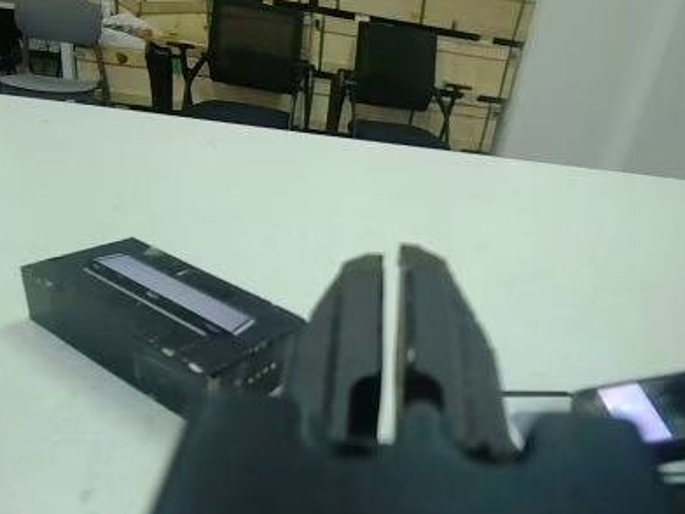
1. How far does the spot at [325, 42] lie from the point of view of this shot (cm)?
about 317.6 centimetres
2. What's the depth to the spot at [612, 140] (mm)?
about 3076 millimetres
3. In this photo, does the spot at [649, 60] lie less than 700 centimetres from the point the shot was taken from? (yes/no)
yes
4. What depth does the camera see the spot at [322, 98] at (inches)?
about 122.7 inches
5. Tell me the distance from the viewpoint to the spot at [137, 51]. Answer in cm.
about 257.2 centimetres
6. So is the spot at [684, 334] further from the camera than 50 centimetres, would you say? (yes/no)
no
